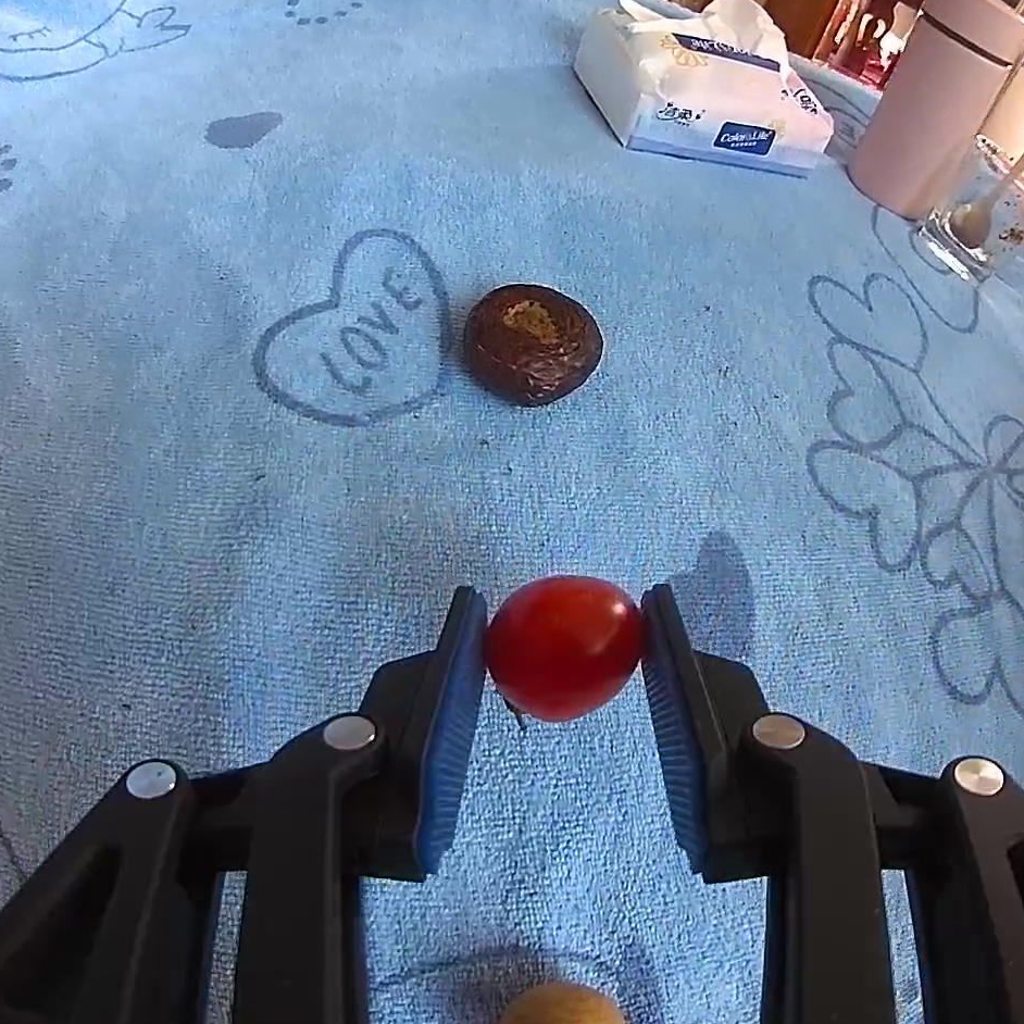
1. If a push sent the dark brown fruit located at (531, 346) sliding away from the pink tumbler, which direction would it head from the camera's viewpoint, right or left?
left
2. A point further along the ray from the pink tumbler past the tissue pack lies on which side of the tissue pack, right or left?
left
3. Would the tissue pack survive a crop that discards the left half of the image?
yes
